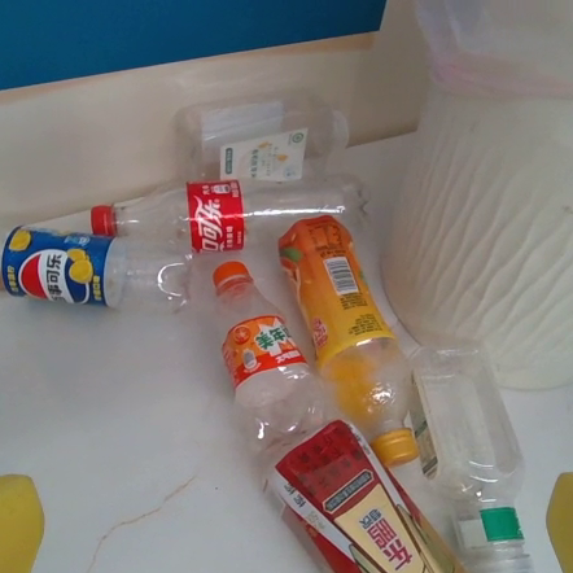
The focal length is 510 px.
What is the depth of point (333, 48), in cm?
47.4
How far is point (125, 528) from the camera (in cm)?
33.2
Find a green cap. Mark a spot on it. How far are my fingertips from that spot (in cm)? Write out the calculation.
Where the fingertips would meet: at (294, 500), depth ≈ 9.4 cm
Green cap: at (499, 523), depth ≈ 31.3 cm
Forward = object depth − fingertip depth = 31.3 − 9.4 = 21.9 cm
Right of the fingertips ≈ 13.0 cm
Down from the fingertips ≈ 9.7 cm
Total distance = √(forward² + right² + down²) = √(21.9² + 13.0² + 9.7²) = 27.3 cm
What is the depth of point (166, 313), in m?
0.426
